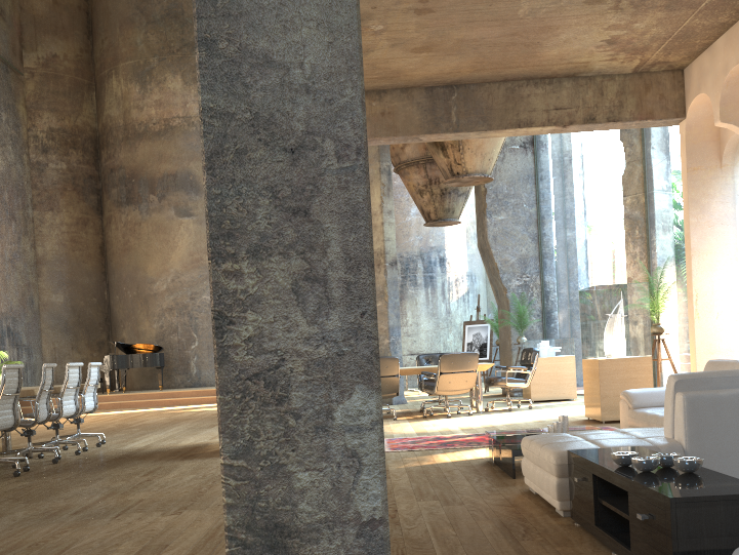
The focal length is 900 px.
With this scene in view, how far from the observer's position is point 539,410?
41.3 feet

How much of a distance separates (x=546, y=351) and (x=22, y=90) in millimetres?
16736

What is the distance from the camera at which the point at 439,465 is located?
714cm

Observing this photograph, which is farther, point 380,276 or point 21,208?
point 21,208

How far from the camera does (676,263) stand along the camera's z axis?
28.2 metres

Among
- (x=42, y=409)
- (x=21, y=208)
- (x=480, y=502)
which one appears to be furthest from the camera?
(x=21, y=208)

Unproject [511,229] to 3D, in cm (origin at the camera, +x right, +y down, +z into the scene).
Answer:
(259, -85, 1672)

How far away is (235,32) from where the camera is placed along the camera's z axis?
2.48 meters

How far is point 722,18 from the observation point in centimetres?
884

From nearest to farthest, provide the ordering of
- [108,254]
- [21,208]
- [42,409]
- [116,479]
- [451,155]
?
[116,479]
[42,409]
[451,155]
[21,208]
[108,254]

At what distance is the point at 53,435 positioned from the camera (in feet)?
42.7

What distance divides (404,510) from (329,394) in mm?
2947

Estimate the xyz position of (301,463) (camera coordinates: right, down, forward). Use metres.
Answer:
(-0.18, 0.50, 2.38)

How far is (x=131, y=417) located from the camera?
55.5 feet

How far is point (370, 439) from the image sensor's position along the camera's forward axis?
2.39m

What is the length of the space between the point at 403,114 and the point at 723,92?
3281 mm

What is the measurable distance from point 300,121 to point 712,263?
875 centimetres

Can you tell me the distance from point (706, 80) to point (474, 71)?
239cm

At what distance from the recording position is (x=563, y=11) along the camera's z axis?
8.37 m

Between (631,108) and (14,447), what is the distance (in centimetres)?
845

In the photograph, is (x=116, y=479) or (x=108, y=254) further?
(x=108, y=254)

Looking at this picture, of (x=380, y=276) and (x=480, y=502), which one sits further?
(x=380, y=276)

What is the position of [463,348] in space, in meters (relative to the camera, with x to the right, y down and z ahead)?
(2.05, 1.55, 19.61)
